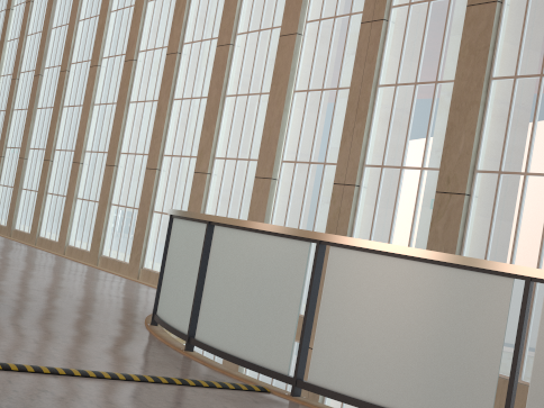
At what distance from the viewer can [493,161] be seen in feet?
57.3

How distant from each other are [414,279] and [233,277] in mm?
2817

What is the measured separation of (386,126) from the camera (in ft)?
66.5

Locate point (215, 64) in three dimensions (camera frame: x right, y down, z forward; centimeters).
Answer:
(-155, -379, 2696)

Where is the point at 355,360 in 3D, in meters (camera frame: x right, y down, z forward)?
(0.83, 1.56, 9.99)

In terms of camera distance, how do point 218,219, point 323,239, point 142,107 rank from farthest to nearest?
point 142,107 > point 218,219 > point 323,239

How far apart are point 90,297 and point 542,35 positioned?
9024 millimetres

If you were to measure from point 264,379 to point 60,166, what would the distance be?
1711 cm

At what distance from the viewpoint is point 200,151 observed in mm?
26845

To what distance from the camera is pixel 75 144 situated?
35370 mm

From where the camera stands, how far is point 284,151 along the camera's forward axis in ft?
76.8

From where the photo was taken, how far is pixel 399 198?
64.0 ft

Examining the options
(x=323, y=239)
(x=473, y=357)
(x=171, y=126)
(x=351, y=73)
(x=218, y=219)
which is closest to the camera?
(x=473, y=357)

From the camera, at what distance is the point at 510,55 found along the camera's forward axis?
17.5m

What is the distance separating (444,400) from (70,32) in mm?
31369

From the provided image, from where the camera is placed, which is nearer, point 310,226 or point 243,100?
point 310,226

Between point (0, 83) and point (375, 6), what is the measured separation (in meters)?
29.1

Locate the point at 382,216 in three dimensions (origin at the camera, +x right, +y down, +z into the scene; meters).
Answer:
(2.19, 0.24, 19.88)

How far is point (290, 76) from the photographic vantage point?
2354cm

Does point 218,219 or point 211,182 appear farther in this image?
point 211,182

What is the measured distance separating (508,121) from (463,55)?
179 cm

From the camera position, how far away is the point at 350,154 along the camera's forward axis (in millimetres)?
20911
